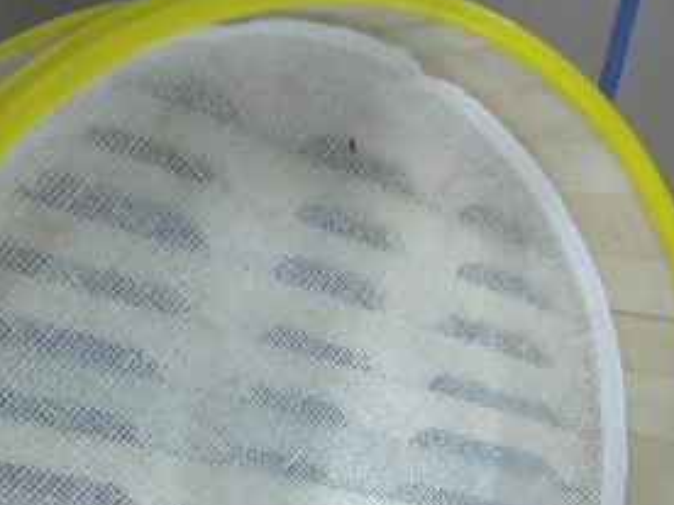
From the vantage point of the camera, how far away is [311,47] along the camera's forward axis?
237mm

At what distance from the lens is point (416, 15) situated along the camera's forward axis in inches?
9.31

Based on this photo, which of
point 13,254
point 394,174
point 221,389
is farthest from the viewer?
point 394,174

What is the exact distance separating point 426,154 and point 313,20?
46mm

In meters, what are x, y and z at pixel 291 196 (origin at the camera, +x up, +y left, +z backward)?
(0.012, 0.010, -0.245)

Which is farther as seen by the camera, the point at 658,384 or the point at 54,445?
the point at 658,384

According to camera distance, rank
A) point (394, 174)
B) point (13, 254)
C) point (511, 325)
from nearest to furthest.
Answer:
point (13, 254) < point (394, 174) < point (511, 325)

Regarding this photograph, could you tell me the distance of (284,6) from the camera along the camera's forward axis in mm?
218

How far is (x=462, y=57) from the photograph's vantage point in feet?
0.822

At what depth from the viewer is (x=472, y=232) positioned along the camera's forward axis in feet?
0.901

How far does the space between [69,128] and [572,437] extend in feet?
0.516

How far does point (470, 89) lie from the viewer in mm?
260

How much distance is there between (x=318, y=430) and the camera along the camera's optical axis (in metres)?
0.254

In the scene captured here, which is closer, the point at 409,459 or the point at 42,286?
the point at 42,286

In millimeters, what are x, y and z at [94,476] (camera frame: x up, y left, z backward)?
(-45, 49, -222)

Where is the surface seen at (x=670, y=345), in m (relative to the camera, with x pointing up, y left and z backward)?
(-0.023, -0.080, -0.284)

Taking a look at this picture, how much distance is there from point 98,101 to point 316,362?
78mm

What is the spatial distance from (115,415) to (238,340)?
0.105ft

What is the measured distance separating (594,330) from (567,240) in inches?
1.01

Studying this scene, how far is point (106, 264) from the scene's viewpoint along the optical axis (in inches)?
8.67

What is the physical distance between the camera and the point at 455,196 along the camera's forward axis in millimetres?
270

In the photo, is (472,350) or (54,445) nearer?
(54,445)

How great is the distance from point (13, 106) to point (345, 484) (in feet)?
0.401
